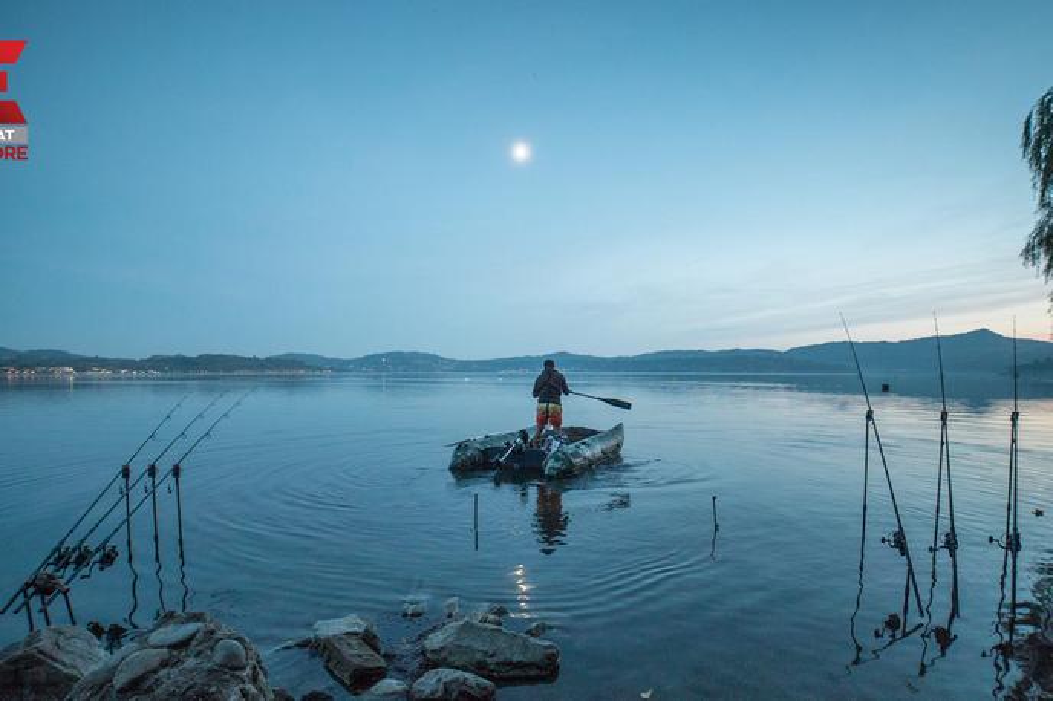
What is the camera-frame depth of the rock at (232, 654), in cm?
450.8
